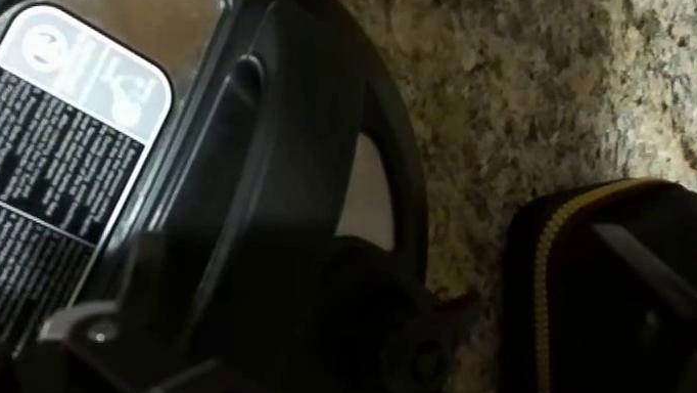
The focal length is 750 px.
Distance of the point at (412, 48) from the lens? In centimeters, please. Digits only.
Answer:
30.5
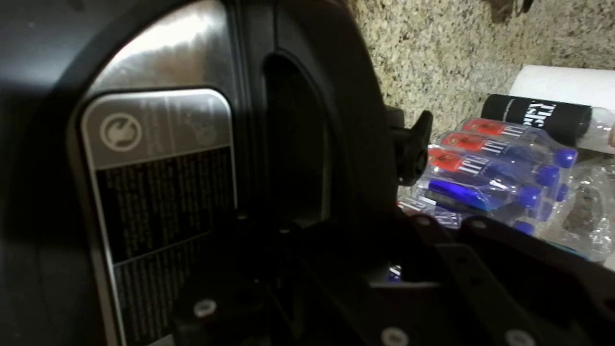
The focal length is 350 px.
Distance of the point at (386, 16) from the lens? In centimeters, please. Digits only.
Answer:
42.8
